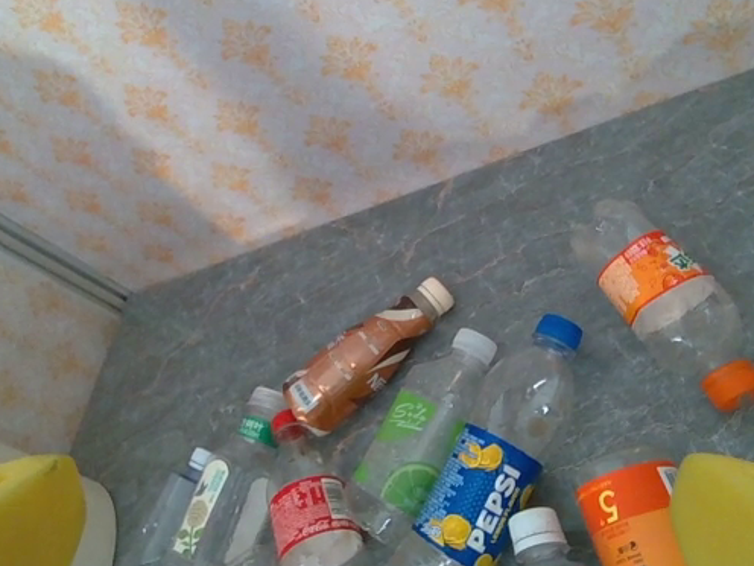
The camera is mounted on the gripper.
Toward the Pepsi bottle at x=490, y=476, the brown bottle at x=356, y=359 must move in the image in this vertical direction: down.
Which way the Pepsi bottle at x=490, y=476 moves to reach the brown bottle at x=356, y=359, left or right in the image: left.
